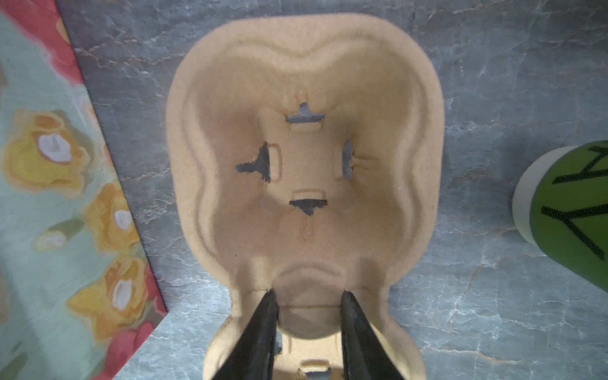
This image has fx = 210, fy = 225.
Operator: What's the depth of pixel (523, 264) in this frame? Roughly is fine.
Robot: 137 millimeters.
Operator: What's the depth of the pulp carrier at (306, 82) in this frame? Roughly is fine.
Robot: 91 millimeters.
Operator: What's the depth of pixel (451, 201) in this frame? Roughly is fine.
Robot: 130 millimeters.
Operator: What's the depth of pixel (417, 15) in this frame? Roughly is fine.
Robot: 114 millimeters.
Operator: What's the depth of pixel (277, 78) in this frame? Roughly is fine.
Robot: 88 millimeters.
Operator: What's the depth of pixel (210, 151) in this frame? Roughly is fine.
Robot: 86 millimeters.
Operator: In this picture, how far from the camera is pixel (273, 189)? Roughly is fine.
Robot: 124 millimeters.
